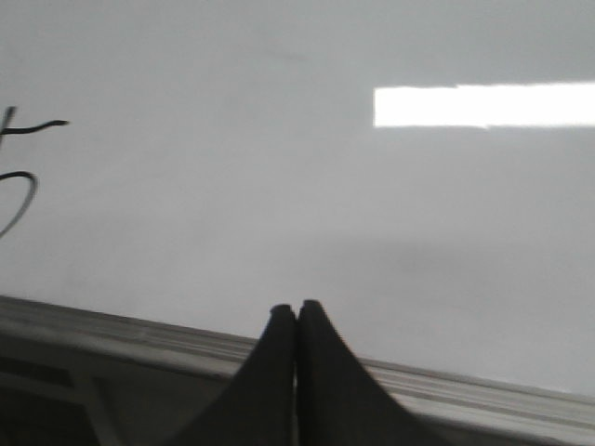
camera to the spot at (355, 226) distance pls
I need it in millimeters. Return JSON. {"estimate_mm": 218}
What is the distance between the camera and the spot at (445, 74) in millimeters? Return JSON. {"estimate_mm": 222}
what is distance of the spot at (175, 85) to the camera
I need it in millimeters. Return JSON. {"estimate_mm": 268}
Which object lies further away from the lens, the spot at (244, 413) or the spot at (323, 218)? Return JSON. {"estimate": "spot at (323, 218)"}
How far does the camera sit from the spot at (323, 422) in millimeters? Return JSON. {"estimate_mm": 66}
What's the z-distance of the spot at (473, 187) from the camera in millimeters? Return JSON. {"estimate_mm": 206}
